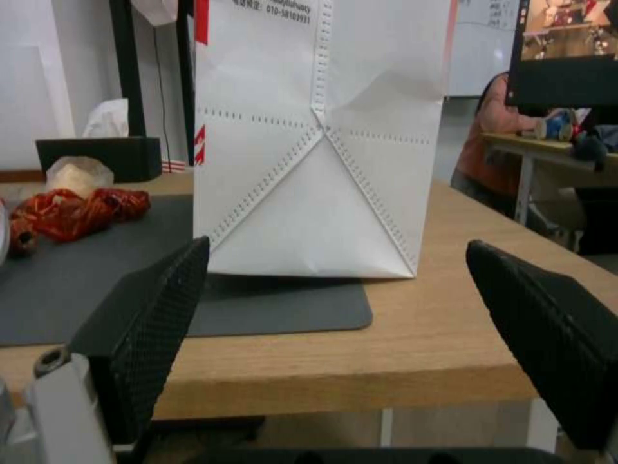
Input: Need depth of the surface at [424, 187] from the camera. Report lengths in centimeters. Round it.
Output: roughly 27 centimeters
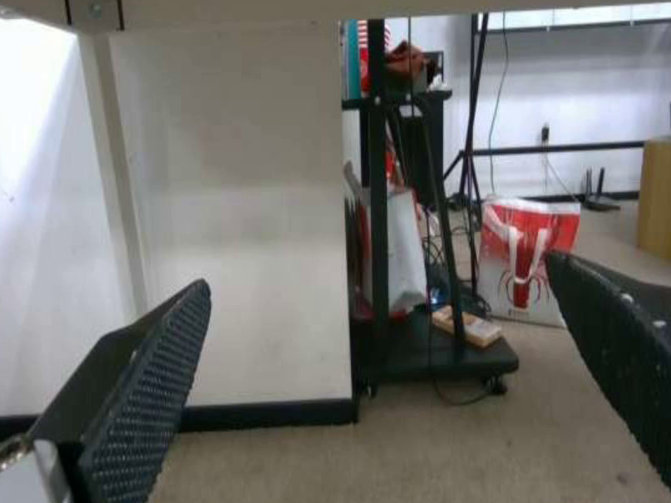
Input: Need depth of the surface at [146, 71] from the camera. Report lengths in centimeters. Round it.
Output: roughly 83 centimeters
